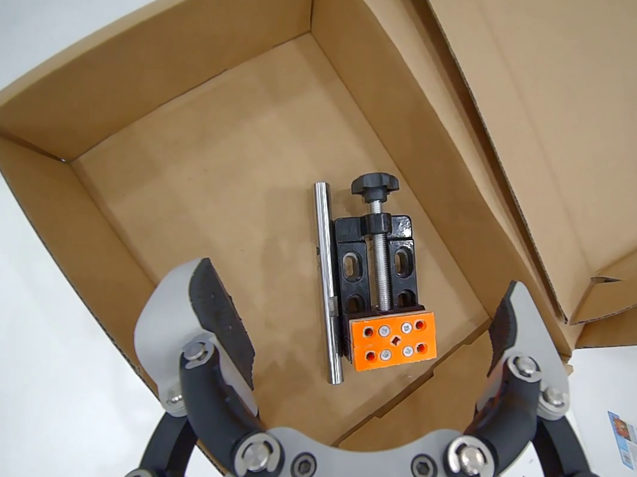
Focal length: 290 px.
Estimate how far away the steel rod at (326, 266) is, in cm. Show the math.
True span ≈ 15.0 cm
Endpoints: (320, 182), (336, 384)
Apparent span = √((336 − 320)² + (384 − 182)²) = 203 px
Depth = focal length × true span / apparent span = 290 × 15.0 / 203 = 21.4 cm
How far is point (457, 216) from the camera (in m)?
0.210
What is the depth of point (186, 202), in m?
0.200
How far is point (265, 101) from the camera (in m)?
0.211
